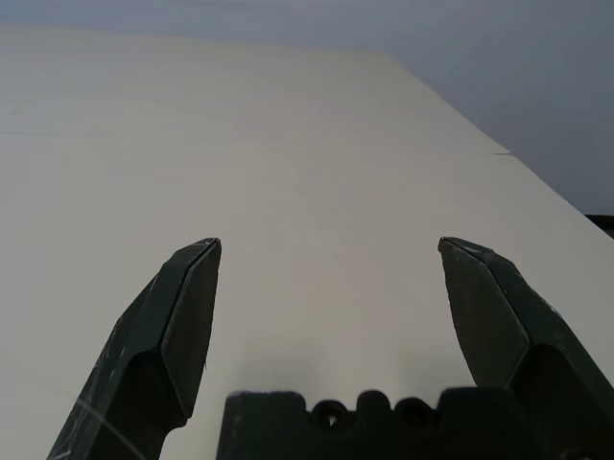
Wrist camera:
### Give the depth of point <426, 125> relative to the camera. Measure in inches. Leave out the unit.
19.4

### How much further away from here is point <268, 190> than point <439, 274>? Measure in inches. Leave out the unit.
3.0

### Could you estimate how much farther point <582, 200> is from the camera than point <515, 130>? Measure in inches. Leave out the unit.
7.8

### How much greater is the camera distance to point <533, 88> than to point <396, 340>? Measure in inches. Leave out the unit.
27.1

